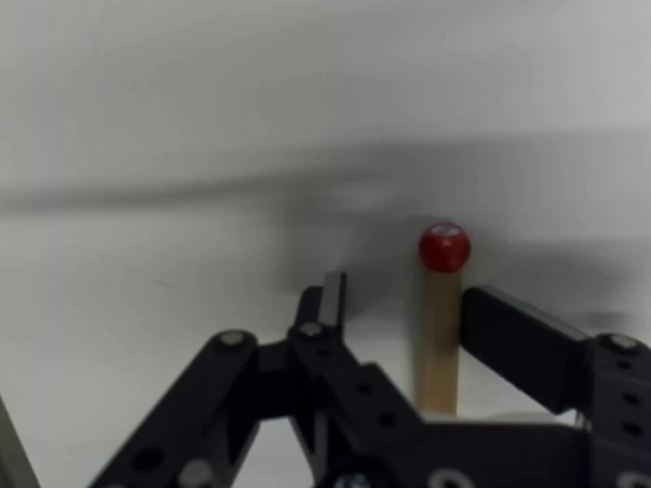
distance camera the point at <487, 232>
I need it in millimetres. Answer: 153 millimetres
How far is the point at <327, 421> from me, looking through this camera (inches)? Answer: 3.8 inches
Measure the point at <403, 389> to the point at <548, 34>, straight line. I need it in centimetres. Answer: 12.4 centimetres
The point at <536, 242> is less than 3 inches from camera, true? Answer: no
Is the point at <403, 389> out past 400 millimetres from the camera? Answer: no
